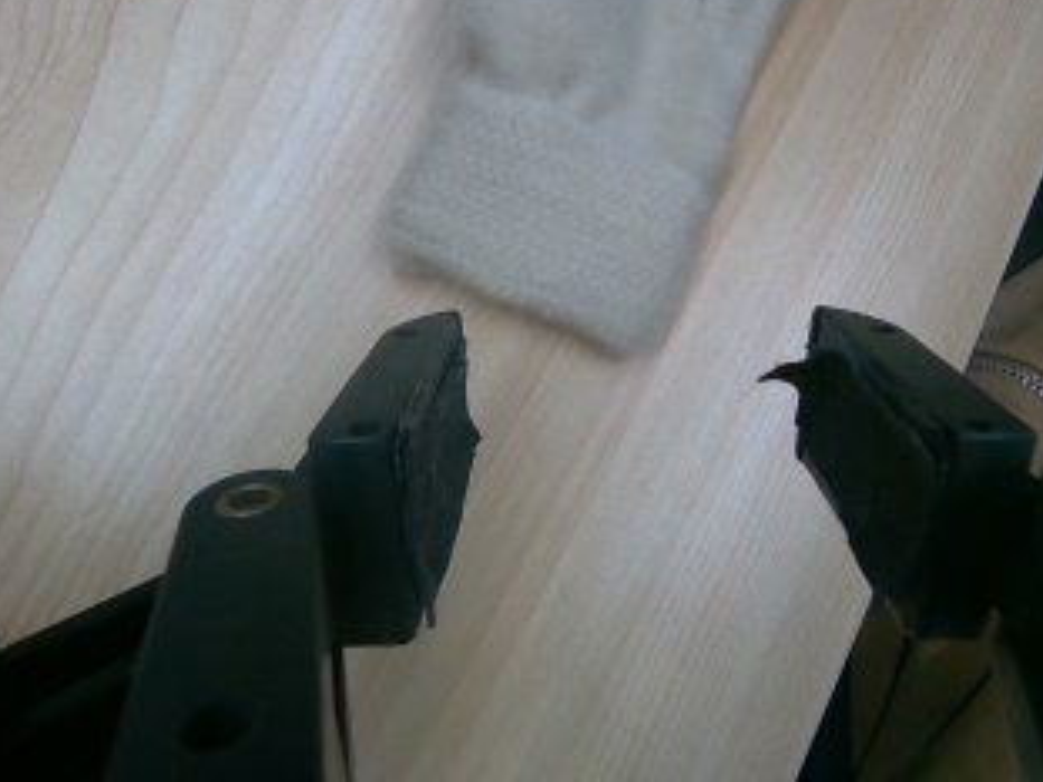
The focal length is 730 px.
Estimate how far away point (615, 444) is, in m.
0.20
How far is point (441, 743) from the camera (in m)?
0.18
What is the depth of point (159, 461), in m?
0.18
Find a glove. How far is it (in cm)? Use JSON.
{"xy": [548, 209], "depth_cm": 18.5}
